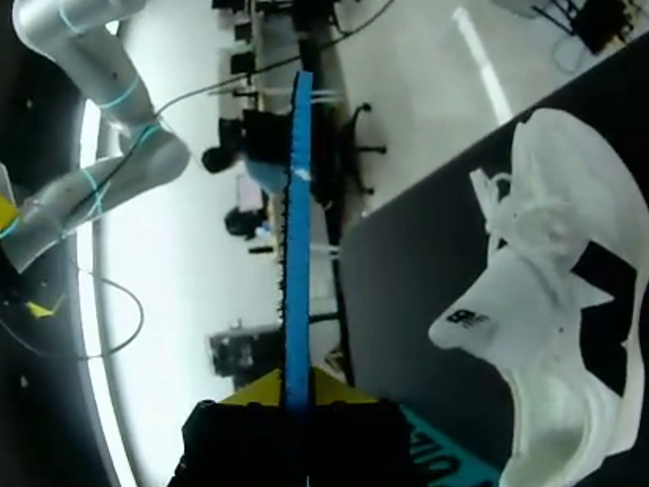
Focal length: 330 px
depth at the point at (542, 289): 16.5 centimeters
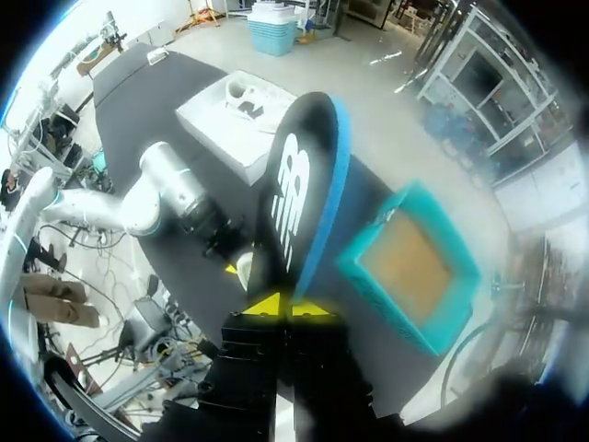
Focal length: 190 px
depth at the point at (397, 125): 165.3 centimeters
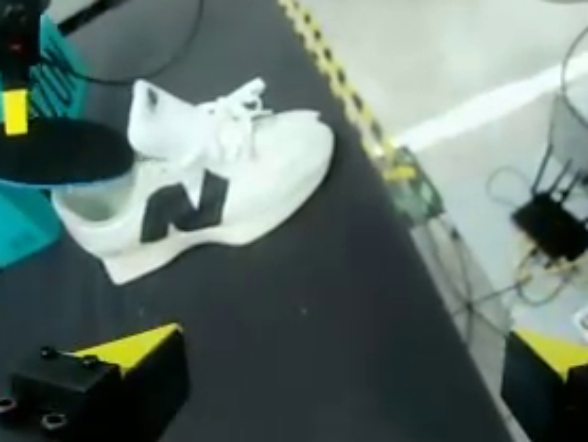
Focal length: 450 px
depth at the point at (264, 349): 38.2 centimeters
